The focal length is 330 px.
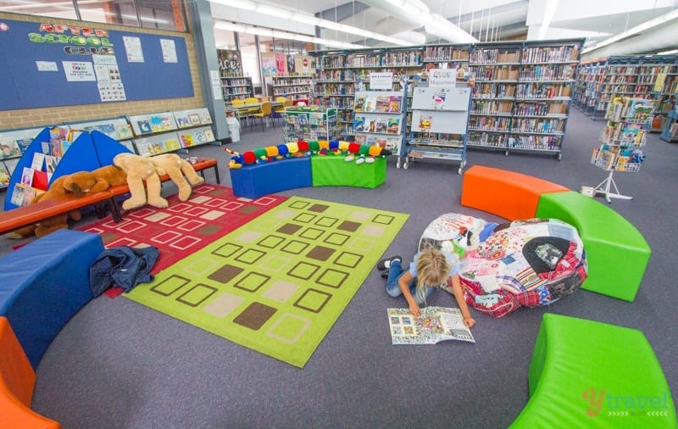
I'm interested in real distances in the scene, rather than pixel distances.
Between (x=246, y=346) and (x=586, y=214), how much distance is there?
3168 millimetres

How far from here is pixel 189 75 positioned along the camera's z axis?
829 centimetres

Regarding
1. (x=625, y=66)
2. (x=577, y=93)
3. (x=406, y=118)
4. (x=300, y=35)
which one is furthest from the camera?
(x=577, y=93)

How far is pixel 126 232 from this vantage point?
4105 millimetres

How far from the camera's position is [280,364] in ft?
7.28

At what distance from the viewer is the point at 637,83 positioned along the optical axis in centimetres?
1138

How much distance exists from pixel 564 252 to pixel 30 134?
317 inches

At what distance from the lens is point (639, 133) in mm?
4305

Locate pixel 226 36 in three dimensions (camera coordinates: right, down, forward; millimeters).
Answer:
(-4769, -7541, 14117)

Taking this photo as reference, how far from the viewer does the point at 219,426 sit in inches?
73.1

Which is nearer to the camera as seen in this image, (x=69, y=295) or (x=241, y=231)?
(x=69, y=295)

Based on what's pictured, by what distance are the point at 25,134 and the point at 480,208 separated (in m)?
7.63

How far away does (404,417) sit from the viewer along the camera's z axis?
1889mm

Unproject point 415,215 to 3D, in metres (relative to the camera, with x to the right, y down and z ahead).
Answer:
(1.02, 0.02, 4.41)

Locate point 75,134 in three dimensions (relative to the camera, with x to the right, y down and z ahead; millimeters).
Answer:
(-3946, -1201, 4984)

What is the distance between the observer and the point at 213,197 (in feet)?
17.1

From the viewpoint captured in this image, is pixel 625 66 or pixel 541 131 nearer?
pixel 541 131

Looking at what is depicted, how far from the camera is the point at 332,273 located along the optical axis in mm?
3180

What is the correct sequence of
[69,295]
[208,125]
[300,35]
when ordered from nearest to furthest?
[69,295] < [208,125] < [300,35]

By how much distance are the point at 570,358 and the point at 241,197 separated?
179 inches

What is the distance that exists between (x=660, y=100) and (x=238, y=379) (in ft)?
44.9

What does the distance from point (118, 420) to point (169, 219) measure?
2997mm

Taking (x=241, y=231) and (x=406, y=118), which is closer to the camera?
(x=241, y=231)
